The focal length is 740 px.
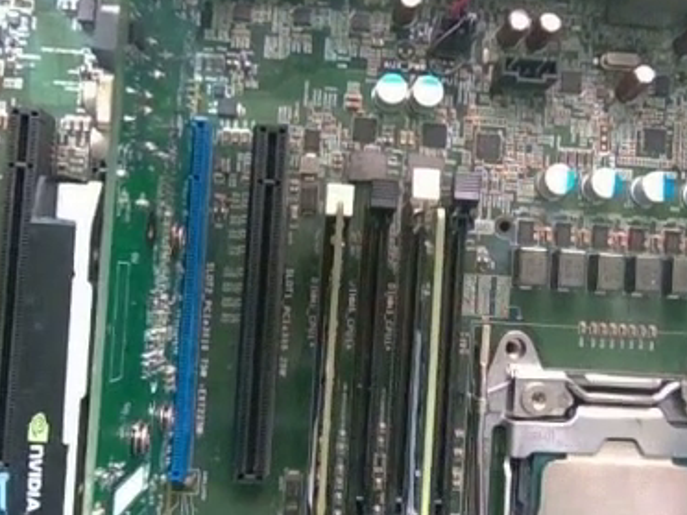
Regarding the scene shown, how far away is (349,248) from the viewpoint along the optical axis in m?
0.19

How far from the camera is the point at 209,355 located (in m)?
0.19

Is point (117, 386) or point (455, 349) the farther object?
point (455, 349)

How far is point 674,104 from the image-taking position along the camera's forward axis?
20.0 centimetres

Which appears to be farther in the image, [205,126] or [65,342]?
[205,126]

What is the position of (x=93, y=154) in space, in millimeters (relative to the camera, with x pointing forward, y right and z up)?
(171, -58, 24)

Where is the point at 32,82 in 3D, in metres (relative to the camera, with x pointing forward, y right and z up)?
(0.195, -0.082, 0.046)

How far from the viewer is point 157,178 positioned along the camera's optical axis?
0.491 feet

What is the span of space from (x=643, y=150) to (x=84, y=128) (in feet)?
0.49

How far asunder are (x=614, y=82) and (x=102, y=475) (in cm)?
16.2

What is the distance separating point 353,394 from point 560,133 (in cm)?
9.0

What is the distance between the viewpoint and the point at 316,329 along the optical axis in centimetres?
19.3

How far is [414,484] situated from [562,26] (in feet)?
0.42

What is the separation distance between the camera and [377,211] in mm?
182

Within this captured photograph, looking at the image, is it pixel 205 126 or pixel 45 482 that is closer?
pixel 45 482

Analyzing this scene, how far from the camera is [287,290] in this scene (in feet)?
0.64

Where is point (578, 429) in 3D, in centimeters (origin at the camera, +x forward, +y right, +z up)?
(18.8, 6.2, -4.5)

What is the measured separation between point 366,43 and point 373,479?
4.57 inches

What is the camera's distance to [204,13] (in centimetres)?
19.8

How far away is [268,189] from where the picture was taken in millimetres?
190

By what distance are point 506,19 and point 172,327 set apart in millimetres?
115
